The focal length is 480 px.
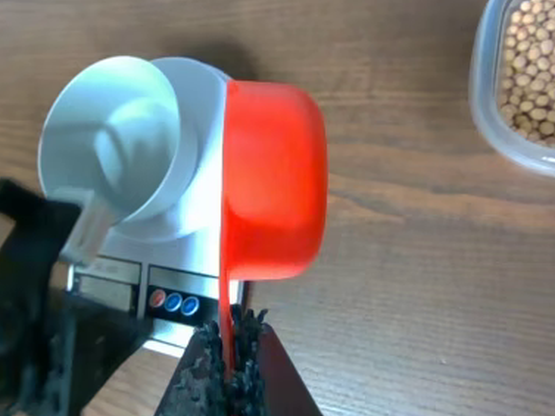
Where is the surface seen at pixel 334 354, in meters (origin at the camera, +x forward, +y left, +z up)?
(0.318, -0.036, -0.095)

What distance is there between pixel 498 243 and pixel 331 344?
4.66 inches

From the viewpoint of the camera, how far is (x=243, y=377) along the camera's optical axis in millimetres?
77

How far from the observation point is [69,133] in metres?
0.340

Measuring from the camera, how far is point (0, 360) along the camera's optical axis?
227mm

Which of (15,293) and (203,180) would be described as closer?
(15,293)

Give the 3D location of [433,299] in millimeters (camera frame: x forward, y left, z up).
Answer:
(305, -93, -55)

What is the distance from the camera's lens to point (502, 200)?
30.2 centimetres

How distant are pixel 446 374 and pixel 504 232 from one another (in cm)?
9.0

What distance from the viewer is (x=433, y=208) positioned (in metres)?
0.314

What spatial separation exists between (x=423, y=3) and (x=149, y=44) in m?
0.228

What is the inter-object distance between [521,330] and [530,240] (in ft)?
0.168

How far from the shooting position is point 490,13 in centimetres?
24.9

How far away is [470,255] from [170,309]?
202 mm

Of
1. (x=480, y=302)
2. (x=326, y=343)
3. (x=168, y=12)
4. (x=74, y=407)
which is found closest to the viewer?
(x=74, y=407)

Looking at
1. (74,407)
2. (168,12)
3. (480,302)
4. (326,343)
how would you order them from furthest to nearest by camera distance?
(168,12)
(326,343)
(480,302)
(74,407)

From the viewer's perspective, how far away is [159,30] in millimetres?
413

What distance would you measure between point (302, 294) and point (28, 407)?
180mm

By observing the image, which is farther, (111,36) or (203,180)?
(111,36)

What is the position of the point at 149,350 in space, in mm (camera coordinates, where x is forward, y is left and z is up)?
(363, 99, -110)

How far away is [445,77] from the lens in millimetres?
325

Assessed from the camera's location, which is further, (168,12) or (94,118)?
(168,12)

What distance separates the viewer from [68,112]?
1.094 feet
